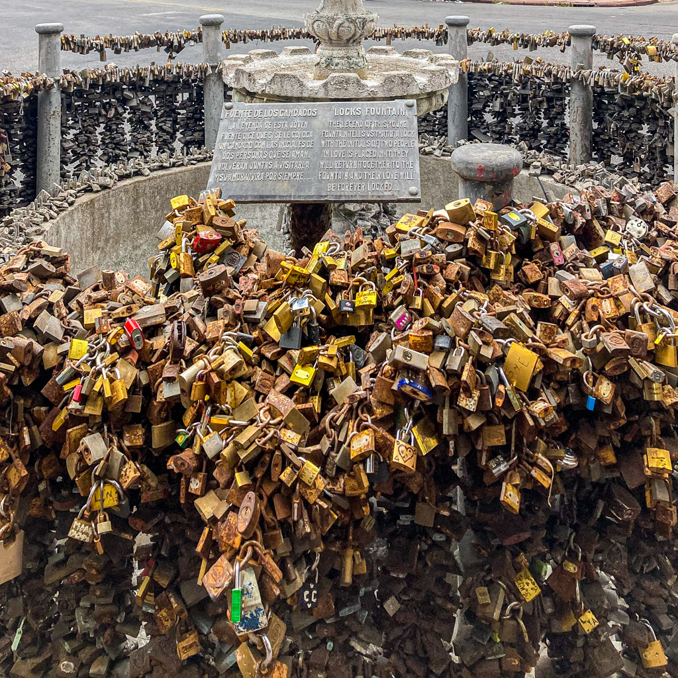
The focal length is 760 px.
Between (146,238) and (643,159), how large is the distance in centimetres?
475

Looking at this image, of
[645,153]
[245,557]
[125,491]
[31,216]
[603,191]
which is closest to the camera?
[245,557]

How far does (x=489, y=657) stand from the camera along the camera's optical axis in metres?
2.63

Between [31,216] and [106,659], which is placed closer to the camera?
[106,659]

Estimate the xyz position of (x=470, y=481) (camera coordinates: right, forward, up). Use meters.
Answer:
(0.43, 2.47, -0.46)

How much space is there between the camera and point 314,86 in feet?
19.4

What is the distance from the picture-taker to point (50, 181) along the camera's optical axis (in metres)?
7.37

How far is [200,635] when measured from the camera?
252 centimetres

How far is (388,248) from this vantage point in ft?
8.87

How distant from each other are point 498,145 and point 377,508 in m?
2.00

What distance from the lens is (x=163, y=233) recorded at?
321 centimetres

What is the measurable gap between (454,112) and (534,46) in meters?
1.13

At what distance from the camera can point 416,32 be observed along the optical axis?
955 centimetres

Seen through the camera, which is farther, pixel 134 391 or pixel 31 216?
pixel 31 216

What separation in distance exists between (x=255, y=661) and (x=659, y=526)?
1352 millimetres

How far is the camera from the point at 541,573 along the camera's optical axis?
8.55 ft

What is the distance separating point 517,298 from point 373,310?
48 cm

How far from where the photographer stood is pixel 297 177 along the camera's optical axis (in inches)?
191

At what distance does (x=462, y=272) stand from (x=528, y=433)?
0.60 meters

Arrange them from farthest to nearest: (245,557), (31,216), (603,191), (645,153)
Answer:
(645,153)
(31,216)
(603,191)
(245,557)

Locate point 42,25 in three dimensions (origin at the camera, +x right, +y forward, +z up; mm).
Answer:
(-2937, 7531, 3108)

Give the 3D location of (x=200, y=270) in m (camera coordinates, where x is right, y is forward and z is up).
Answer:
(-0.54, 2.98, 0.27)

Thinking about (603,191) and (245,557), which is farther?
(603,191)
